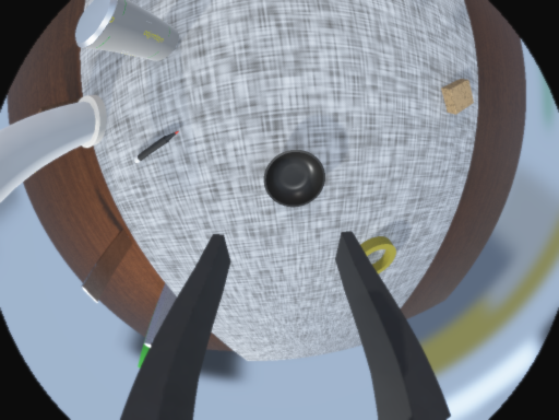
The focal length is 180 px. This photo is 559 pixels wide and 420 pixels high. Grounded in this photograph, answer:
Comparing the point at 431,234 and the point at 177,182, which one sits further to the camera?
the point at 431,234

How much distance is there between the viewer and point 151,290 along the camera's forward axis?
1.979 meters

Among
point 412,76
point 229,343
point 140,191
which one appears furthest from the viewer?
point 229,343

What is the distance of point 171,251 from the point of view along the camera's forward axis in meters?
0.322

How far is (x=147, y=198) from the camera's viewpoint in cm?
25.7

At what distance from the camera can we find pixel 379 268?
35.8cm

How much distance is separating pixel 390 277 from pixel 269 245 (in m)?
0.361

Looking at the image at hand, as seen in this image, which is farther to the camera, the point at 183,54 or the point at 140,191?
the point at 140,191

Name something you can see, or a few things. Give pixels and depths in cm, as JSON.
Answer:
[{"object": "bowl", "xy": [294, 178], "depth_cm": 25.4}, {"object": "box", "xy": [451, 98], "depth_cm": 16.7}, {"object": "pen", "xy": [154, 147], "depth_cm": 20.5}]

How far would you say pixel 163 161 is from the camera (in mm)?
228

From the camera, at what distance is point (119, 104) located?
0.169 m

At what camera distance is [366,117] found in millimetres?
213

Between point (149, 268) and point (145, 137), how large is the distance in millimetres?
2183

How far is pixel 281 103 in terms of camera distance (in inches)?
7.97

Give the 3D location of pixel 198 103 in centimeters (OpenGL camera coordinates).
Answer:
(-10.4, 13.6, -19.2)

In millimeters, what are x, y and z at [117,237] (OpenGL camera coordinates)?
(-1586, -272, -1293)

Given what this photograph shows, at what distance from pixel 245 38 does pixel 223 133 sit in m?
0.131

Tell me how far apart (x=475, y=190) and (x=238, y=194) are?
287.7cm
